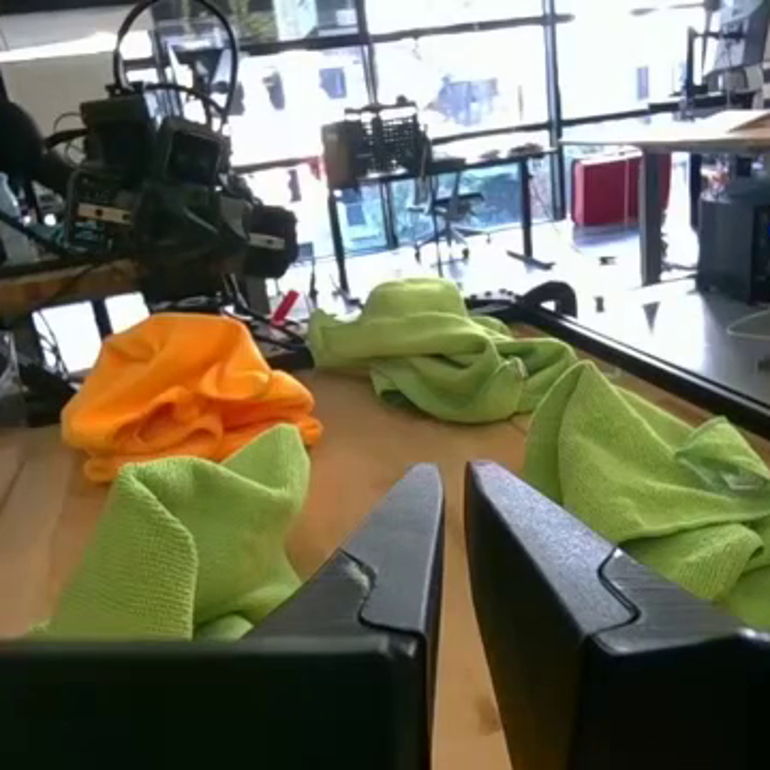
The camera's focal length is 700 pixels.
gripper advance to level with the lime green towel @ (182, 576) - 11 centimeters.
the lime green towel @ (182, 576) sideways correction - Left by 9 centimeters.
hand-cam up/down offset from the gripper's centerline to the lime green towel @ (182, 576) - Down by 9 centimeters.
